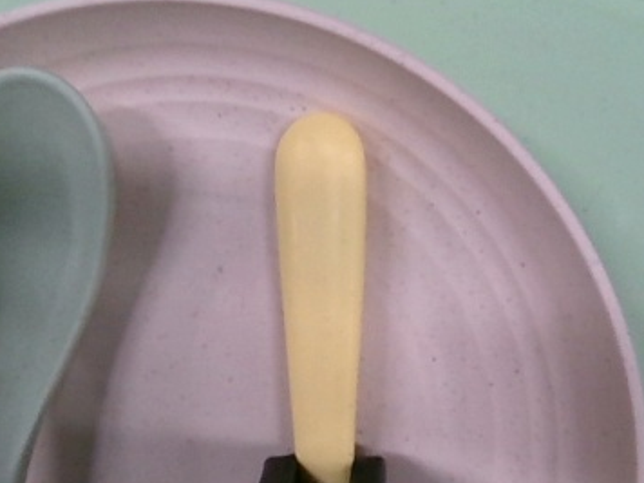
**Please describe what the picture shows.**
The picture shows a close view of a speckled, pale pink plate on a light green surface, with a smooth, pale yellow, tapered object lying on it between dark gripper tips and part of a grey-green, spoon-like utensil at the left.

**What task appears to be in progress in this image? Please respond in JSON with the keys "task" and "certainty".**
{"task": "picking up or placing a pale yellow, tapered object on a plate", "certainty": "moderate"}

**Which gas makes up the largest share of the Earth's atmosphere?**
Nitrogen makes up the largest share of the Earth's atmosphere.

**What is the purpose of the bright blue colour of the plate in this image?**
The plate is not bright blue; it is a pale pink.

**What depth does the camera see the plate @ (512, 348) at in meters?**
The plate @ (512, 348) sits about 0.160 m away.

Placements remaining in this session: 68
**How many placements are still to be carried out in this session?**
There are 68 placements remaining in this session.

